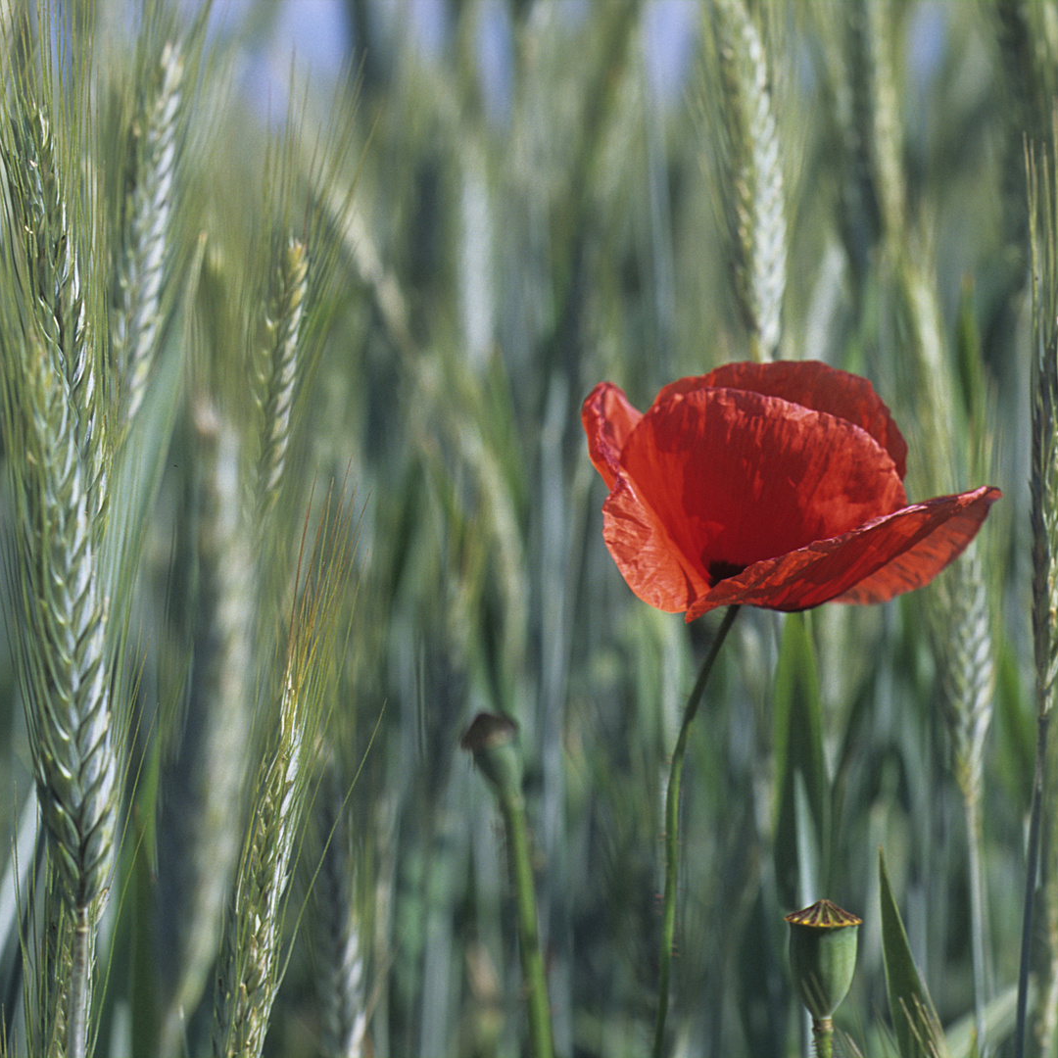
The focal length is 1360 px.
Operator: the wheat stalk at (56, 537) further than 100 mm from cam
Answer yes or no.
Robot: Yes
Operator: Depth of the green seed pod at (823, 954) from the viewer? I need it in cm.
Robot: About 23.0 cm
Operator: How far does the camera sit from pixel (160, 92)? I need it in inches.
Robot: About 11.6 in
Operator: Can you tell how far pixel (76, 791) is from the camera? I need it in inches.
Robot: About 8.6 in
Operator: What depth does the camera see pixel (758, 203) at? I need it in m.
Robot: About 0.330 m
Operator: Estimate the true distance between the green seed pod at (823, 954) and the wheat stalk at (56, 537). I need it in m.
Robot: About 0.144 m
